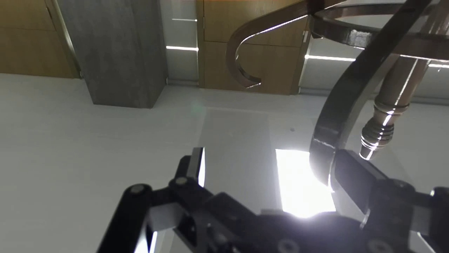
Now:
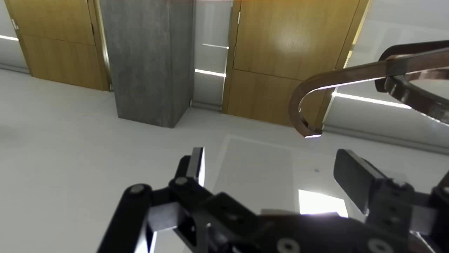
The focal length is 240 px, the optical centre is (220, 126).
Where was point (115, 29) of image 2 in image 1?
[72, 9]
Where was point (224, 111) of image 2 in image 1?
[201, 85]
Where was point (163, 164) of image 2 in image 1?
[145, 144]
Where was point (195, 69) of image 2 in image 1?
[167, 46]
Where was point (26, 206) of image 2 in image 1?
[11, 202]
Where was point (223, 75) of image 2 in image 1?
[196, 49]
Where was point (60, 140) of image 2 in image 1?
[35, 133]
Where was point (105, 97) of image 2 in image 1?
[76, 85]
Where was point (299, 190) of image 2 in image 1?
[276, 150]
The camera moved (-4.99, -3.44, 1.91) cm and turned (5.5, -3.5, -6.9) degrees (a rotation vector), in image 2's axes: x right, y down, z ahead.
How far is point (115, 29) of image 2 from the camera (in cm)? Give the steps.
Match in image 1: (72, 9)
Lens distortion: small
Without the rotation = (72, 9) rotated by (-5.5, 3.5, 6.9) degrees = (110, 25)
Shift in x = 110 - 115 = -5 px, too small to triangulate
Depth by eye ≈ 193.8 cm
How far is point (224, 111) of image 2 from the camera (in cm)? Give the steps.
Match in image 1: (201, 85)
Lens distortion: small
Without the rotation = (201, 85) rotated by (-5.5, 3.5, 6.9) degrees = (219, 107)
Shift in x = 219 - 224 = -5 px, too small to triangulate
Depth by eye ≈ 263.8 cm
